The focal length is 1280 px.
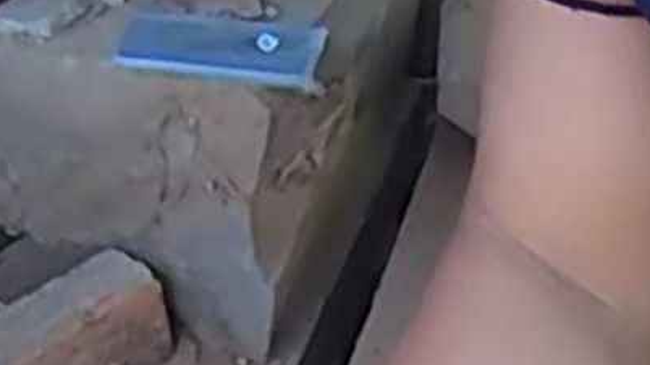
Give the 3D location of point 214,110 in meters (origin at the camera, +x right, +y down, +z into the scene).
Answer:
(-0.093, -0.060, 1.066)

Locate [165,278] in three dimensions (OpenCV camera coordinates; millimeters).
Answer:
(-143, 86, 1142)

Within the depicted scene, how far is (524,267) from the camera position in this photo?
1.188 feet

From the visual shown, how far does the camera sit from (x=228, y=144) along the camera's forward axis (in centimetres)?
107.2

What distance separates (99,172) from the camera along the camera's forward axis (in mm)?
1126

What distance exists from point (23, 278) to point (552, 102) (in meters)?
0.958

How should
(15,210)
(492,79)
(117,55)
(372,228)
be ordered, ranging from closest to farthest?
(492,79) < (117,55) < (15,210) < (372,228)

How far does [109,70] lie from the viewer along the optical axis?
1074 mm

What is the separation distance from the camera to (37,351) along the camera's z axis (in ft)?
3.468

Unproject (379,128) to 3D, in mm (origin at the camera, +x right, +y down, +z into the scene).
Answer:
(58, -59, 1391)

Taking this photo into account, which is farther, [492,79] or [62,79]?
[62,79]

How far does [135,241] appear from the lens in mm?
1138

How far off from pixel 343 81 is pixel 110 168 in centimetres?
22.7

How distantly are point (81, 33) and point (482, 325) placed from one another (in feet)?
2.718

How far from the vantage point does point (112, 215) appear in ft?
3.720

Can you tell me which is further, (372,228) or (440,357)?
(372,228)

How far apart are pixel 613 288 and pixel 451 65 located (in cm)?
87.3

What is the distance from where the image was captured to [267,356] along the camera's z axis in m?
1.140

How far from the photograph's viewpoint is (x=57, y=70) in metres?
1.117

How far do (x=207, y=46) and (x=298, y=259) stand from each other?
0.208m

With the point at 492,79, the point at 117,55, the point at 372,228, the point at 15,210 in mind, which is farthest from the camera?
the point at 372,228

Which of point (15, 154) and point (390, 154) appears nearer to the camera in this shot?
point (15, 154)

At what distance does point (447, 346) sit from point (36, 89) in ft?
2.761
